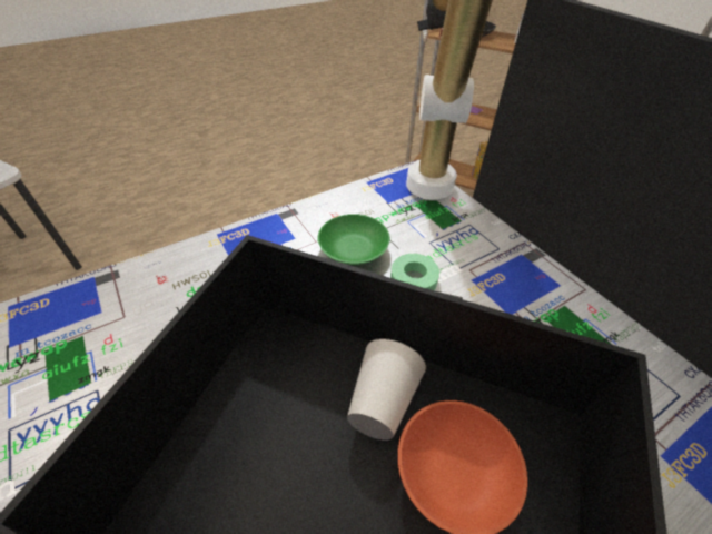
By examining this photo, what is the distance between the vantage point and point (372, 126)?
2.529 metres

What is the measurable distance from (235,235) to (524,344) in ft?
1.440

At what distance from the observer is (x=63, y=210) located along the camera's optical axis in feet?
6.245

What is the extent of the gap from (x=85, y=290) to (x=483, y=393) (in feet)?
1.729

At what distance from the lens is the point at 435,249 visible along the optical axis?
0.602 m

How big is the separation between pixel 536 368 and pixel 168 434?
0.375 meters

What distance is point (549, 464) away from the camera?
0.391 m

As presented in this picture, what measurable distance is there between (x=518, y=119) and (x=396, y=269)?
46.5 centimetres

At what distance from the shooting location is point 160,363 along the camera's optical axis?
354 mm

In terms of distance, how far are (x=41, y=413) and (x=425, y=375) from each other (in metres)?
0.415

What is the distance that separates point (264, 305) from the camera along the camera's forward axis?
519 millimetres

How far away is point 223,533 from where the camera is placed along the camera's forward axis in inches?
13.68

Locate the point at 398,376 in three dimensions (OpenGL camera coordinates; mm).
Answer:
(42, -107, -387)

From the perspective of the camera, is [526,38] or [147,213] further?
[147,213]

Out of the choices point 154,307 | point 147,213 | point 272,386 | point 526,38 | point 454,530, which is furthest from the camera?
point 147,213

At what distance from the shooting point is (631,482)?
0.973 ft

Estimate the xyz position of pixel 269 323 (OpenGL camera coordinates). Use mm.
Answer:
(-109, -71, -501)

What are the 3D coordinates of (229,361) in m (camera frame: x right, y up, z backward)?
(-0.147, -0.110, -0.464)

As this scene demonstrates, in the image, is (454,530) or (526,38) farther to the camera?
(526,38)

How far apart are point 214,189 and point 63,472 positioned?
1.906 meters

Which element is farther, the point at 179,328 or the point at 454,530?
the point at 179,328

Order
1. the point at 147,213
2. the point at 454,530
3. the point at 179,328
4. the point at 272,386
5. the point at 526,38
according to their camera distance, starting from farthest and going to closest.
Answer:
1. the point at 147,213
2. the point at 526,38
3. the point at 272,386
4. the point at 179,328
5. the point at 454,530

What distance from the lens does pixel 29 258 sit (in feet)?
5.520
